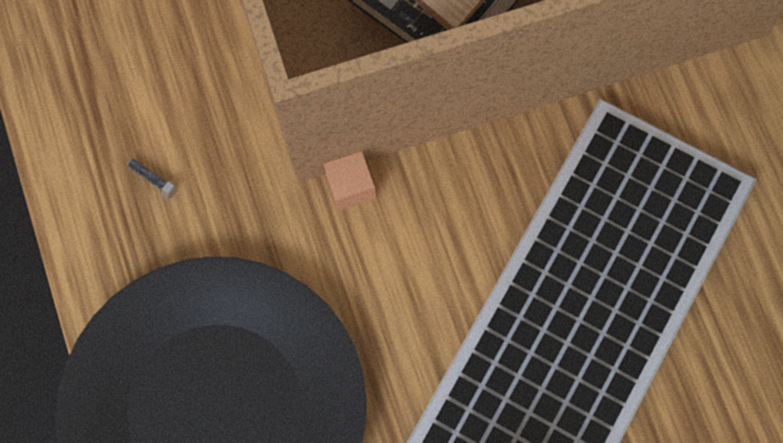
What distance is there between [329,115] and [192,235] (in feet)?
0.555

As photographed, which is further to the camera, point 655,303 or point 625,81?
point 625,81

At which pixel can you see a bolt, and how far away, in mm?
(154,179), 950 mm

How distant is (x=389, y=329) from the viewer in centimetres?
92.6

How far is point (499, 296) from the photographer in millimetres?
917

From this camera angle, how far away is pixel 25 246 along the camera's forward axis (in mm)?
1775

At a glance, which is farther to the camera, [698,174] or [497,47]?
[698,174]

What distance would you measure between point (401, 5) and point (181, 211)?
22.5 cm

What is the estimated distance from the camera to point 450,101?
89.5 cm

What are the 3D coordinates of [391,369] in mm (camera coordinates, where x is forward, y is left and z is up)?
(919, 0, -107)

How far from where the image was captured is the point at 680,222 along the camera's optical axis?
0.926 metres

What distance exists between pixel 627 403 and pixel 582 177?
0.554 feet

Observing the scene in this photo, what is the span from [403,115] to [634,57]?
180 mm

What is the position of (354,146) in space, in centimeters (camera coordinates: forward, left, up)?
(91.9, 2.7, 5.5)

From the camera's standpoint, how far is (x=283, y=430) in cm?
90.4

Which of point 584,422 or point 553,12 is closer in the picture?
point 553,12

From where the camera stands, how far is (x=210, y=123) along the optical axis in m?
0.971

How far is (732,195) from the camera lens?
931 millimetres
